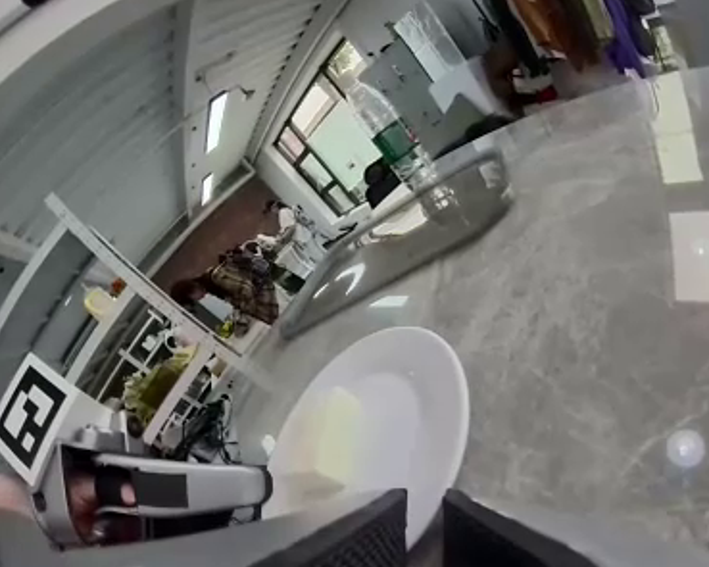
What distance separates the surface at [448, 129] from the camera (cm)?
Approx. 275.2 cm.
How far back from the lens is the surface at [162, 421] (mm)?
Approx. 1157 mm.
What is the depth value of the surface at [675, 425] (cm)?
Approx. 4.8 cm.
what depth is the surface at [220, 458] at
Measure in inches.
Approx. 49.8 in.
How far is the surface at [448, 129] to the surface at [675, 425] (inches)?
Approx. 127.9 in.
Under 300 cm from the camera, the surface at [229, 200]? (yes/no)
No.
